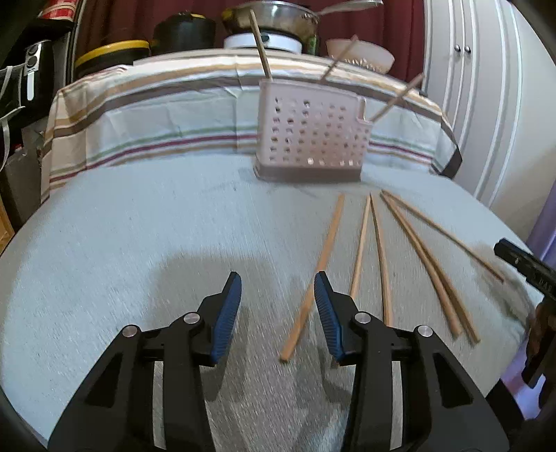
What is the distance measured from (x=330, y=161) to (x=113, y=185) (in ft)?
1.158

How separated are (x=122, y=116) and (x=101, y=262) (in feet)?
1.396

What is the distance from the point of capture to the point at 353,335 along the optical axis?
7.1 cm

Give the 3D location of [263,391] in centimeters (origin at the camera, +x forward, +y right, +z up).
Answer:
(9.2, -0.8, -9.2)

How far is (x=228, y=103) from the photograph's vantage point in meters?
0.412

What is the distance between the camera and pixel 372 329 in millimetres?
69

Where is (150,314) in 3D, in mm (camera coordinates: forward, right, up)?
(120, -88, -62)

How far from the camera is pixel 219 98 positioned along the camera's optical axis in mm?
403

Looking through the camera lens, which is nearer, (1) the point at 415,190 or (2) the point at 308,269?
(2) the point at 308,269

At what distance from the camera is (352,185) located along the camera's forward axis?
12.92 inches

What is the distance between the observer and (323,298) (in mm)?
100

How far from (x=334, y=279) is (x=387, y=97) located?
1.747 feet

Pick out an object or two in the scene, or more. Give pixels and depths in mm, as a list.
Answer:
- pale perforated utensil basket (313, 139): 287 mm

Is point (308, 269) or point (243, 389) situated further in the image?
point (308, 269)

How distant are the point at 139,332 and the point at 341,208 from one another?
0.815 ft

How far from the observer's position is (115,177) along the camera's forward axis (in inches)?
11.44

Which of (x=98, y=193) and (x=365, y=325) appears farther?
(x=98, y=193)

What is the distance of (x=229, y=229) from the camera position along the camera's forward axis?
0.206 meters
